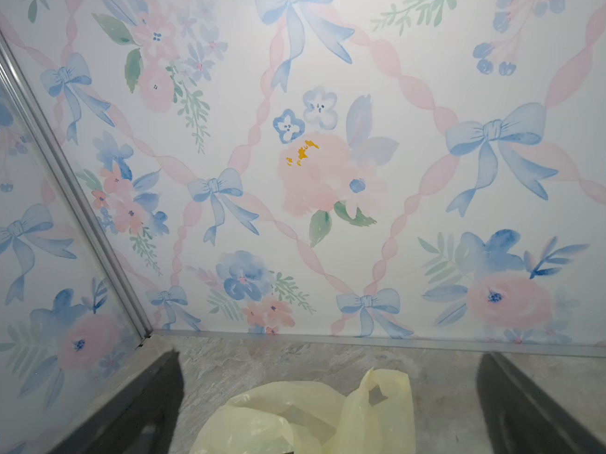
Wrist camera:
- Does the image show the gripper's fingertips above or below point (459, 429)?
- above
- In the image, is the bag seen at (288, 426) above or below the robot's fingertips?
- below
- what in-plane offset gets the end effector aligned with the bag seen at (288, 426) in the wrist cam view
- 41 millimeters left; 256 millimeters down
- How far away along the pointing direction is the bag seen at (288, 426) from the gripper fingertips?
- ~123 millimeters
